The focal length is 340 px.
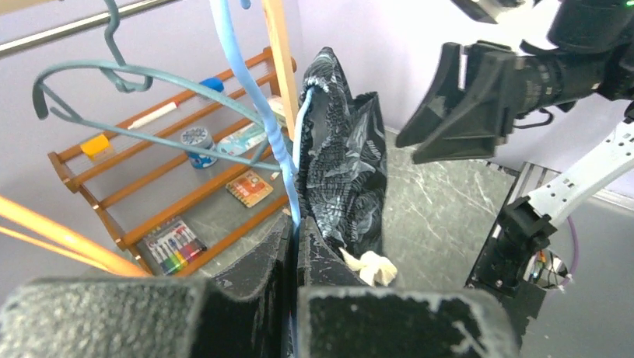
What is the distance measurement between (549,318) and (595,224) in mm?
270

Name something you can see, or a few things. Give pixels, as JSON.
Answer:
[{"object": "shorts", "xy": [345, 170]}]

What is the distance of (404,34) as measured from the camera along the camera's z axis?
0.848 meters

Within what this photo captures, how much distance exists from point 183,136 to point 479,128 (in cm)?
58.5

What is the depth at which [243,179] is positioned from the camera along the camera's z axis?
0.879 m

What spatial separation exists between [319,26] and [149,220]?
2.343 feet

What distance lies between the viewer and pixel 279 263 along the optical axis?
0.292 ft

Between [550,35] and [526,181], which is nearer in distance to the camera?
[550,35]

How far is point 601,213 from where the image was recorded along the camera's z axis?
2.451 feet

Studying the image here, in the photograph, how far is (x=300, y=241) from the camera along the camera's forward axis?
108 mm

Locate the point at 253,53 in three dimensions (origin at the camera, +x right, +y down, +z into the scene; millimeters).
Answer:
(-179, -349, 933)

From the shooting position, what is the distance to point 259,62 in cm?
76.6

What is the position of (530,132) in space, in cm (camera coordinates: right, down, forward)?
(52.0, -11.4, 82.0)

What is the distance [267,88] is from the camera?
863 millimetres

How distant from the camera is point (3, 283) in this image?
0.640m

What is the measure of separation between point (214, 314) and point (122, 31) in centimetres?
77.9

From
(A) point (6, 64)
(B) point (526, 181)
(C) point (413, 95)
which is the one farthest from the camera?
(C) point (413, 95)

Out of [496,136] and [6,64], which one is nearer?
[496,136]
